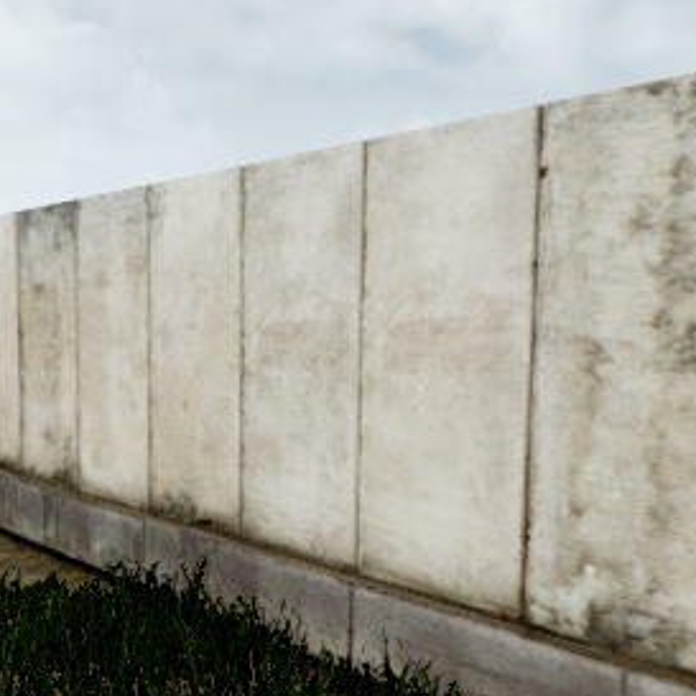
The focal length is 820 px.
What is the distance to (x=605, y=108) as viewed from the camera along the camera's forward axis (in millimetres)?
4584

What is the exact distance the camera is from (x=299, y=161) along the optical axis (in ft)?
19.6

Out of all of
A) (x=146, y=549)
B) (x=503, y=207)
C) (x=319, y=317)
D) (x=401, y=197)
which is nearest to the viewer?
(x=503, y=207)

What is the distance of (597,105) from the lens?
15.1ft

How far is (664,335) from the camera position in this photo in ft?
14.4

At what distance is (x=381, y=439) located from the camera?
5.51 metres

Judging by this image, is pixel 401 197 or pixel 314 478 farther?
pixel 314 478

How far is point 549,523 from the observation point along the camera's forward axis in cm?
477

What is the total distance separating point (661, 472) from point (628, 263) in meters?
1.08

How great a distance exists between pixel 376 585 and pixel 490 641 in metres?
0.89

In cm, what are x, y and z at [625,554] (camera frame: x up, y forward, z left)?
(-110, 451, -142)

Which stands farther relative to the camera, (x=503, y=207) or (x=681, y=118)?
(x=503, y=207)

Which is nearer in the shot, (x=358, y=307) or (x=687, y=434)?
(x=687, y=434)

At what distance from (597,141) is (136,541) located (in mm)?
5083

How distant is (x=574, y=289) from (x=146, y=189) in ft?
13.2

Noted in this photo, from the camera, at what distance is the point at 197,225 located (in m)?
6.70

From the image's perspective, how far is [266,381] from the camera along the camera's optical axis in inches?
244

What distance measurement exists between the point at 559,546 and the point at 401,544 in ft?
3.55

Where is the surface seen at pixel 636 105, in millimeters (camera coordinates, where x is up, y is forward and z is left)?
(1209, 4486, -1411)

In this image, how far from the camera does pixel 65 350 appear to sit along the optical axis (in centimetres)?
808

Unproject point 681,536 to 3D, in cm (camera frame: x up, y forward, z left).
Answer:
(-96, 434, -163)

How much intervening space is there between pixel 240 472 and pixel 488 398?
228 centimetres

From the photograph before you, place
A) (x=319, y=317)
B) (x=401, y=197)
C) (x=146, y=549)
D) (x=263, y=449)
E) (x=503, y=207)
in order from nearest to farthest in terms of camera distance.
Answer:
1. (x=503, y=207)
2. (x=401, y=197)
3. (x=319, y=317)
4. (x=263, y=449)
5. (x=146, y=549)
